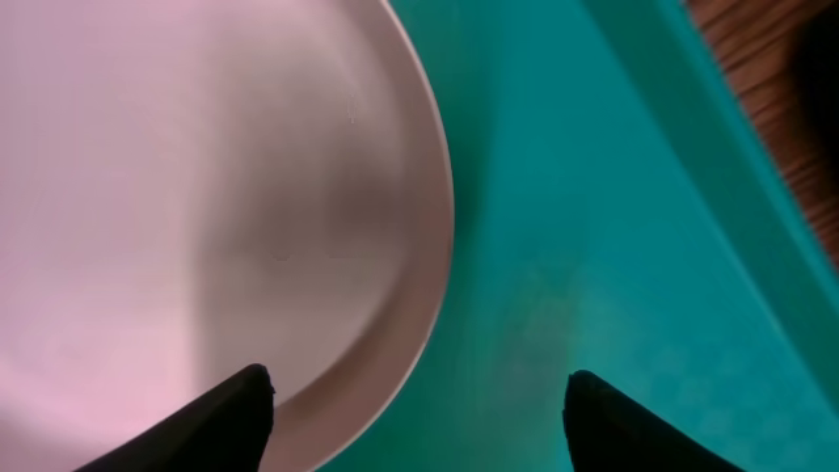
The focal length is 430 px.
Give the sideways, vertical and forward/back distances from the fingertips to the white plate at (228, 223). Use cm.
6.0 centimeters to the left, 1.7 centimeters up, 5.2 centimeters forward
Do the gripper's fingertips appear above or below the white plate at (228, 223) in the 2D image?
below
